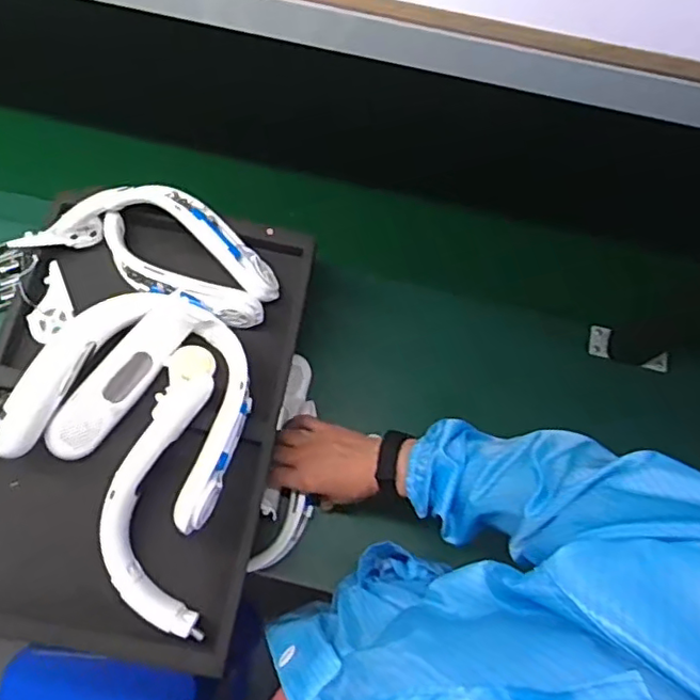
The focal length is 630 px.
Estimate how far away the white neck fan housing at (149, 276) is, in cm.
66.1
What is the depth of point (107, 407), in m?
0.580
